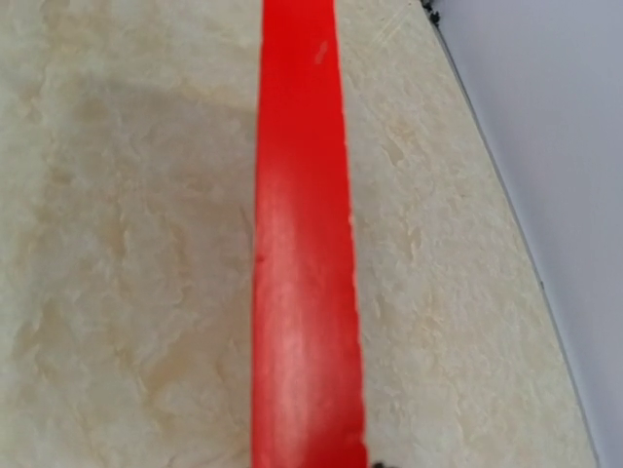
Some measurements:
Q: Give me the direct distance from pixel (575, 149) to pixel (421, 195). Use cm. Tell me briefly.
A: Roughly 23.1 centimetres in a straight line.
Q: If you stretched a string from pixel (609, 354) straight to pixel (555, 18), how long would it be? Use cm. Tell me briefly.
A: It's about 45.8 centimetres.
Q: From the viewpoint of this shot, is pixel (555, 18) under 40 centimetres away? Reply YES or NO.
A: NO
